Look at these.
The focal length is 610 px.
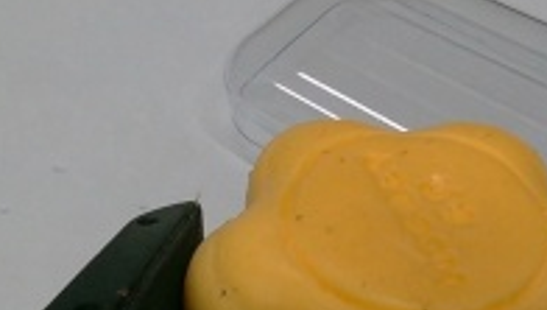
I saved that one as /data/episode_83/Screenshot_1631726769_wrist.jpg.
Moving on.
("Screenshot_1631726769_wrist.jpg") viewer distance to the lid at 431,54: 24 cm
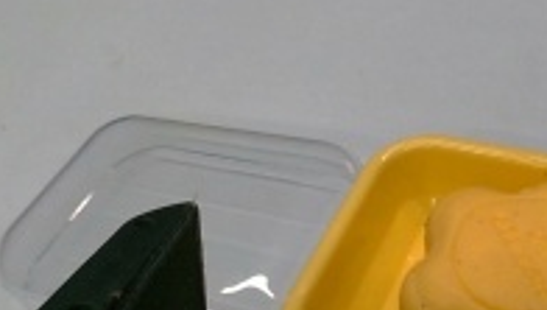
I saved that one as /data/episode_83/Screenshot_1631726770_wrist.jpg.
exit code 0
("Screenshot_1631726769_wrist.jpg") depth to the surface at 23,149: 23 cm
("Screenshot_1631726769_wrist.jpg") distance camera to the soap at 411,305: 7 cm
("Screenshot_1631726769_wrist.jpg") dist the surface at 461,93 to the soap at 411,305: 17 cm
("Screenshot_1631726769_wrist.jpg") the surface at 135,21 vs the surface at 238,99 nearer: The surface at 238,99
